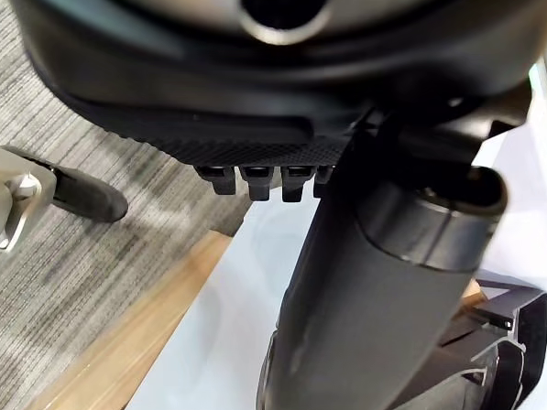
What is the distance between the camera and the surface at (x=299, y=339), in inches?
I'd say 3.1 in.
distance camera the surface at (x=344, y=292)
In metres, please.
Around 0.066 m.
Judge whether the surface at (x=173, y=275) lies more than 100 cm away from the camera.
Nope
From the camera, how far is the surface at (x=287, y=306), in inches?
Around 3.3 in.
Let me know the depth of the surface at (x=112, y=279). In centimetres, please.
Roughly 50.5 cm.
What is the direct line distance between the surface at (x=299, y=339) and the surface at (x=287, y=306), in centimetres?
Somewhere around 1.0 cm.
